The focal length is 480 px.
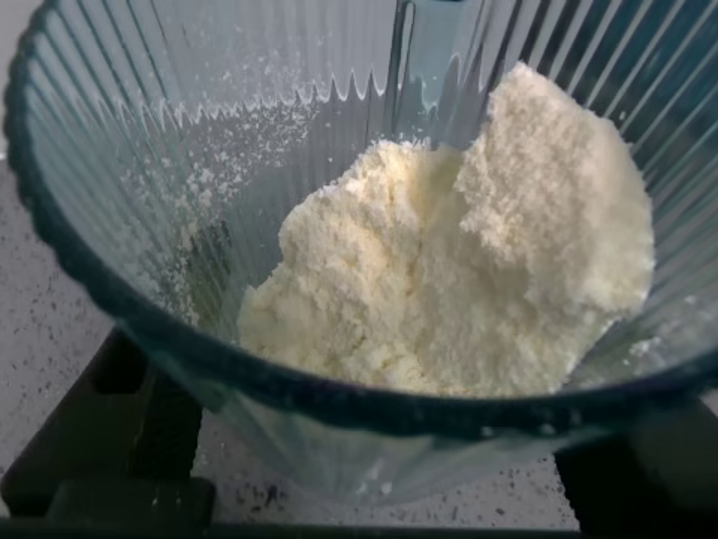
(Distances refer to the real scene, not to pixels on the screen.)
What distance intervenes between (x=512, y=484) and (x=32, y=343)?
0.244 meters

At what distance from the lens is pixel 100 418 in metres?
0.071

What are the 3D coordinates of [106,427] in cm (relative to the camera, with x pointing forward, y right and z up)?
(7.0, -3.8, -2.4)

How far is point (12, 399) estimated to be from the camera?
22.1cm

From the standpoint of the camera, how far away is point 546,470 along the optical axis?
226mm

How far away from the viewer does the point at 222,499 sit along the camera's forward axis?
0.681 feet

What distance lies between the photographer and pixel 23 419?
0.217 meters

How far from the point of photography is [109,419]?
2.80 inches

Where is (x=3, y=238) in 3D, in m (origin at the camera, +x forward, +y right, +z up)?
(0.264, -0.206, 0.018)

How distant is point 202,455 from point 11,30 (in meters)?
0.238

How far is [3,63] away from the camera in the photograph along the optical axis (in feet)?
0.812

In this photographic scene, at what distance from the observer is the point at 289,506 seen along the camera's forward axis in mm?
209

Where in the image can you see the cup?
[153,270]
